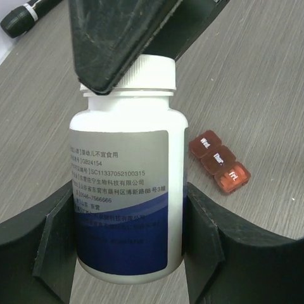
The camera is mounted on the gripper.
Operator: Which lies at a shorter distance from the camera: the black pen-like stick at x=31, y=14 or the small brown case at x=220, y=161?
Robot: the small brown case
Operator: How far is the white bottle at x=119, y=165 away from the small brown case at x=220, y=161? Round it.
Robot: 28cm
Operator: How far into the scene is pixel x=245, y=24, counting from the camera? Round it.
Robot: 48cm
